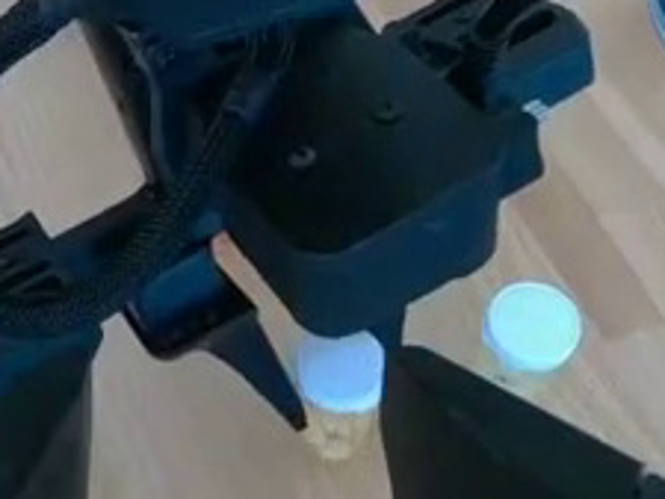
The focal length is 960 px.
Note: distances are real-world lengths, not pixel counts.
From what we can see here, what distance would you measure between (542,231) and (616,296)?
0.134 feet

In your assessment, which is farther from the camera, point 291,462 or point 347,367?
point 291,462

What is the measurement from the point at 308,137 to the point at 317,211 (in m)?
0.018

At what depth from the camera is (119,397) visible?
1.131 ft

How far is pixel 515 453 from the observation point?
8.2 cm

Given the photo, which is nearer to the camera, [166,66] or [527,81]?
[166,66]

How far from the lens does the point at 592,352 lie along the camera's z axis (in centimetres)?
41.1

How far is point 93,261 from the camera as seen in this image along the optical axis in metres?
0.222

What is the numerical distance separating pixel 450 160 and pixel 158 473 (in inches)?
7.33

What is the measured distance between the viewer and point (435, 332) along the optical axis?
1.190 feet

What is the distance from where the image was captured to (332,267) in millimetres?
189

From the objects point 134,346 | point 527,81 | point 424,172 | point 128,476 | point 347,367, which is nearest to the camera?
point 424,172

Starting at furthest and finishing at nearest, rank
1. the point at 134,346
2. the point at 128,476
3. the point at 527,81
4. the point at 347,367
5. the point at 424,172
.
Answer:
the point at 134,346 > the point at 128,476 > the point at 347,367 > the point at 527,81 > the point at 424,172

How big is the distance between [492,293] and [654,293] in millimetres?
90

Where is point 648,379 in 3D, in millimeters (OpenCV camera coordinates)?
(122, 51, 406)

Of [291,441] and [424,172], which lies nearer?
[424,172]

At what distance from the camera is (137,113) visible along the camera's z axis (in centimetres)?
22.4

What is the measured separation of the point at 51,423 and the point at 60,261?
145mm

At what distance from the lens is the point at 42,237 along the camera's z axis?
0.226m

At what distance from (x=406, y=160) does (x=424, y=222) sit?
1.3 cm

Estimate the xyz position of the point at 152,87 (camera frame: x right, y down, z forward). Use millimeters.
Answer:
(-41, -37, 213)

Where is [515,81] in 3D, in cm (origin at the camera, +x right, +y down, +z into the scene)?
(4.4, -4.2, 24.9)

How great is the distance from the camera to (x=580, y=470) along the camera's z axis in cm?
8.0
